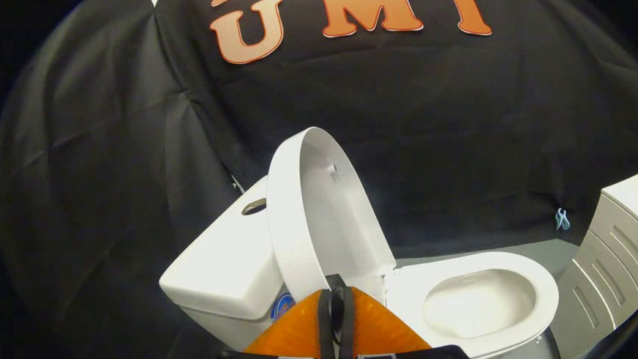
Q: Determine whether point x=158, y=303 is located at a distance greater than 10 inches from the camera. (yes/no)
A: yes
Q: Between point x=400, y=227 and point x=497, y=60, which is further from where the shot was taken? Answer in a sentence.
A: As for point x=497, y=60 and point x=400, y=227, the farther away is point x=400, y=227.
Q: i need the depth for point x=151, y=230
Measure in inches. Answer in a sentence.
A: In this image, the depth of point x=151, y=230 is roughly 28.8 inches.
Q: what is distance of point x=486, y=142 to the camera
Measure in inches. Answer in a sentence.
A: The range from the camera to point x=486, y=142 is 32.1 inches.
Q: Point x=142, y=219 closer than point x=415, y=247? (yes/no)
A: yes
